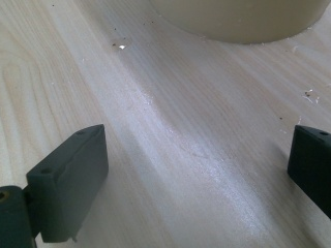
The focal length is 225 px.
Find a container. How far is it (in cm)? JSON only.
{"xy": [238, 16], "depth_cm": 12.4}
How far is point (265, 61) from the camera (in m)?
0.133
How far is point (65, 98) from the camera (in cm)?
12.2
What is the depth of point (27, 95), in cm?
12.3
